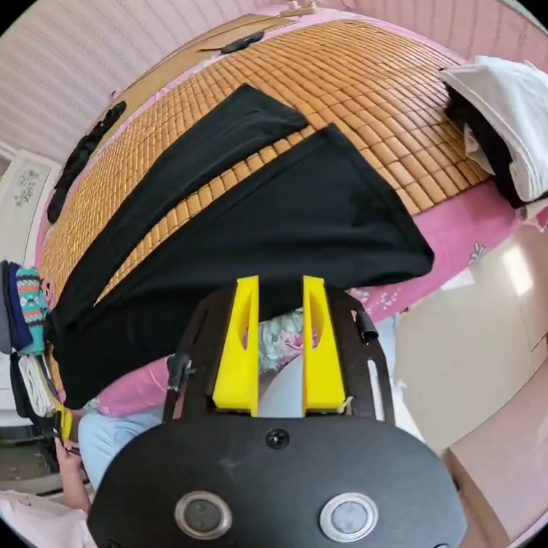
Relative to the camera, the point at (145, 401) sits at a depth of 10.7 inches.
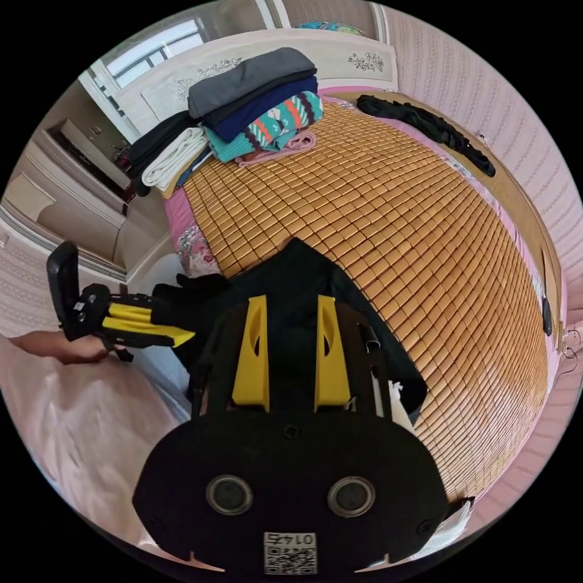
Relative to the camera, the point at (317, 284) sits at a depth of 10.5 inches.
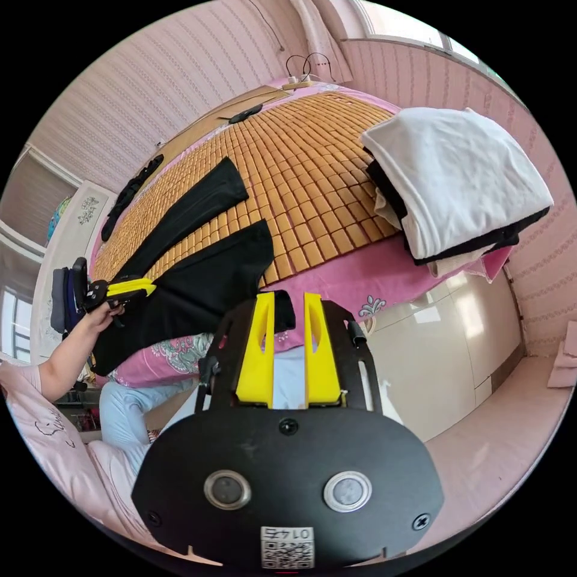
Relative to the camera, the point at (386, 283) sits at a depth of 7.6 inches.
